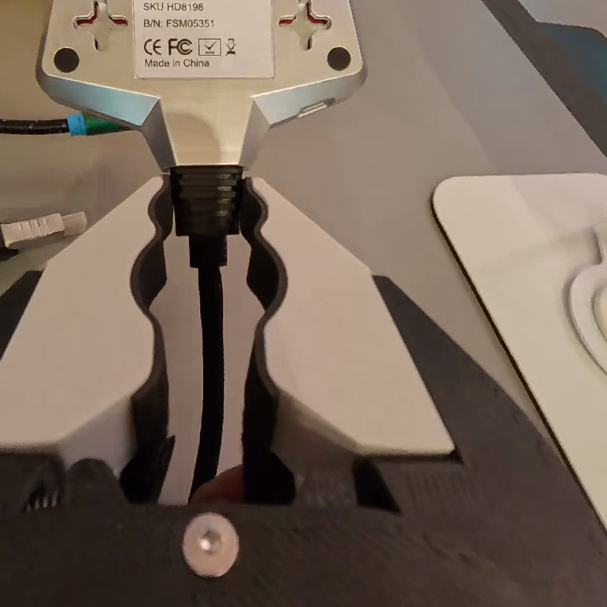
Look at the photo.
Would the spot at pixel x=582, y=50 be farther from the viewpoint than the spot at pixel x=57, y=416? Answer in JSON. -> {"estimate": true}
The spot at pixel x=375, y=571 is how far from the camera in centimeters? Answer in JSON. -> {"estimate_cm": 5.6}
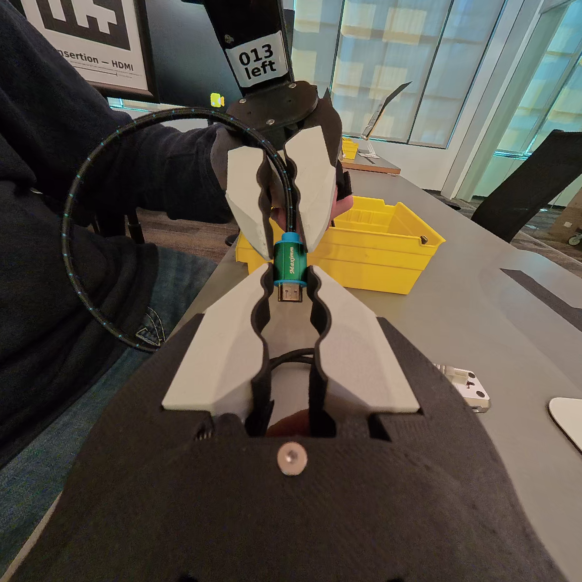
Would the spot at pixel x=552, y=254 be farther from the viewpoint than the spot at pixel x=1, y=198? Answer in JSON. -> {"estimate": true}
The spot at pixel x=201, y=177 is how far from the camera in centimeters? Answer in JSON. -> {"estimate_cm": 31.3}
